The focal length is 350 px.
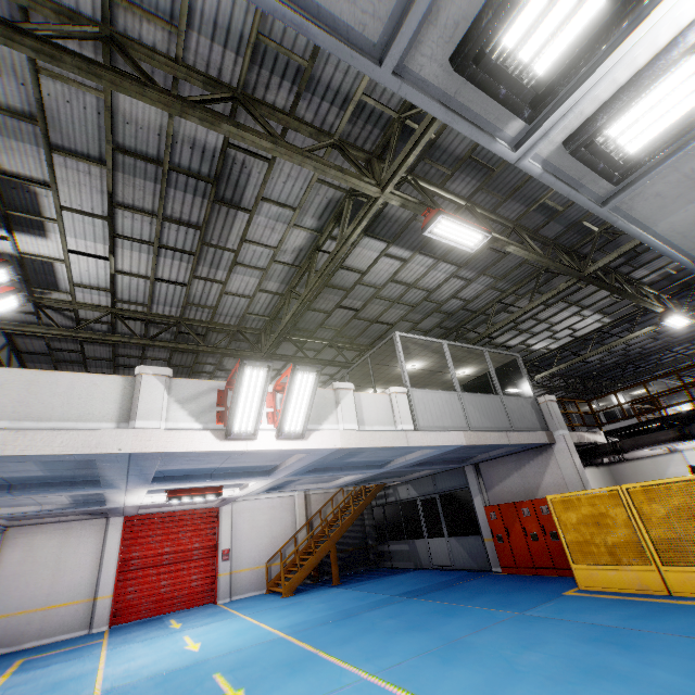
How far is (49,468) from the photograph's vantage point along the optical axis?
662cm

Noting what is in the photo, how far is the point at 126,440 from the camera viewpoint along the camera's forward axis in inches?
228

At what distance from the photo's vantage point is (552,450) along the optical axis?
11977 mm

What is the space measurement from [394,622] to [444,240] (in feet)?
30.3

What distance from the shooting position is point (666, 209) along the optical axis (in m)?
2.89

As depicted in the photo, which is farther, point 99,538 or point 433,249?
point 99,538

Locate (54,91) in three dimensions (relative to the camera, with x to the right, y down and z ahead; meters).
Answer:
(-4.80, -4.19, 5.70)

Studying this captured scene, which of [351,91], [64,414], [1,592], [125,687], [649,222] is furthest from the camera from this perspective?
[1,592]

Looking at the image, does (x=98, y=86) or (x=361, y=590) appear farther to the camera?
(x=361, y=590)

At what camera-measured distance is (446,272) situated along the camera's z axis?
11.4 m

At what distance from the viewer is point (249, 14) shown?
5.17 meters

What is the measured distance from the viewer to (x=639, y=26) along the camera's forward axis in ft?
5.44

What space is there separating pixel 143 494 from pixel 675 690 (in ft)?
37.4

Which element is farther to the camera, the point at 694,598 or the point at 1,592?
the point at 1,592

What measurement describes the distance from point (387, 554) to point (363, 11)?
69.2ft

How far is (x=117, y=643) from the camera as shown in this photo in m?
10.5

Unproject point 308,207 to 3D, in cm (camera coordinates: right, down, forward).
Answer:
(-93, -338, 842)

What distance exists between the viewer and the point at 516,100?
5.98ft

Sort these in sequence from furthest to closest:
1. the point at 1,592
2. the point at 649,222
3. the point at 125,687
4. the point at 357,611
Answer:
the point at 1,592 → the point at 357,611 → the point at 125,687 → the point at 649,222

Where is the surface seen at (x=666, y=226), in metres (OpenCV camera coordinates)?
(2.84, -1.08, 3.09)

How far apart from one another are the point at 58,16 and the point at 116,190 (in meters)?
2.99

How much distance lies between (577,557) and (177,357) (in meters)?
14.8

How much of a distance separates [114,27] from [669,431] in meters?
17.3
